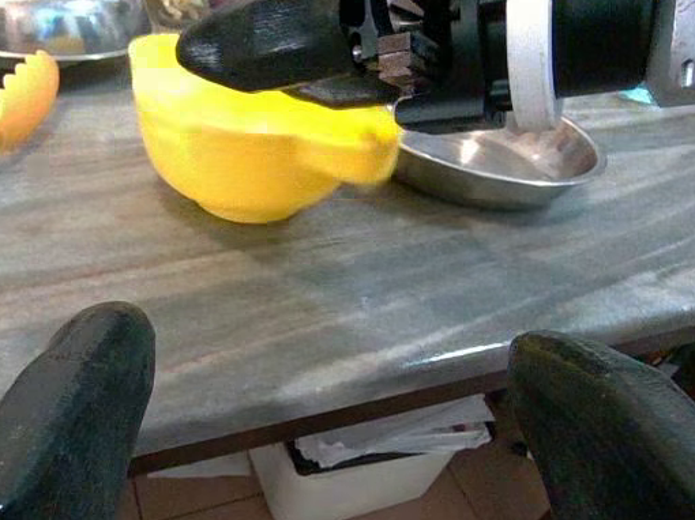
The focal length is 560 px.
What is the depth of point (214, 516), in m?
0.880
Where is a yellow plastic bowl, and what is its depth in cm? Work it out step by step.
Position in the image: (256, 157)
Edge pixels: (135, 103), (360, 183)
Size in pixels = sqrt((360 - 135)^2 + (183 - 103)^2) = 239 px
Physical size: about 9.9 cm
Depth = focal length * physical size / size in pixels = 560 * 9.9 / 239 = 23.2 cm
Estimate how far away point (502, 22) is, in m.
0.134
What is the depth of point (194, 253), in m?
0.238
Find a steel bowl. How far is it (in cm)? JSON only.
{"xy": [78, 21], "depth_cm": 32.3}
